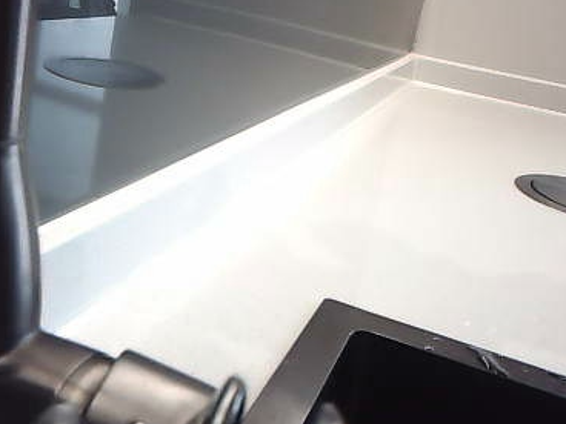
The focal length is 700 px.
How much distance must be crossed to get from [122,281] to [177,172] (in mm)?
85

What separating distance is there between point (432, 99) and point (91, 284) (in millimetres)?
935

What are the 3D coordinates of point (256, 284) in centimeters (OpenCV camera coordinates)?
(-1.7, 4.5, 43.6)

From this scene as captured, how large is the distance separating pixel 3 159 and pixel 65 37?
192 mm

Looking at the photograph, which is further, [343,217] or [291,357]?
[343,217]

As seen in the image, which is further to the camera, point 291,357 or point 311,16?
point 311,16

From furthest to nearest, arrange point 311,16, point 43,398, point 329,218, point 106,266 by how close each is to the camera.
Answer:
point 311,16 > point 329,218 > point 106,266 > point 43,398

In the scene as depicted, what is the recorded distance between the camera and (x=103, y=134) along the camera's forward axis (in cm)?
39.2

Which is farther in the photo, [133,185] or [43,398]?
[133,185]

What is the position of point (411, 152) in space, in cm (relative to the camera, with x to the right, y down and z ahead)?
(15.1, -7.0, 82.2)

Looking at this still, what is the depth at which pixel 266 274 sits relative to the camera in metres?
0.453

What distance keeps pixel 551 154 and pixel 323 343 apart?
666 millimetres

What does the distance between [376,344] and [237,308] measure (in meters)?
0.080

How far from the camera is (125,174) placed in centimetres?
42.4

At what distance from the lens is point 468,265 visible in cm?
52.6

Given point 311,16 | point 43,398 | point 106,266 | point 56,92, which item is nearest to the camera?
point 43,398

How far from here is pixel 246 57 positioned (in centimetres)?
56.4

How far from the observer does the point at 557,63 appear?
1.204 meters

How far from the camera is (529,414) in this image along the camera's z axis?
1.217 ft

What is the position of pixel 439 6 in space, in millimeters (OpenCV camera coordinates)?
(281, -369, 1238)

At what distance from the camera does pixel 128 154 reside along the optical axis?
16.69 inches

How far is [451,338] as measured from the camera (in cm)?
41.9

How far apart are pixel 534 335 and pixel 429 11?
924mm
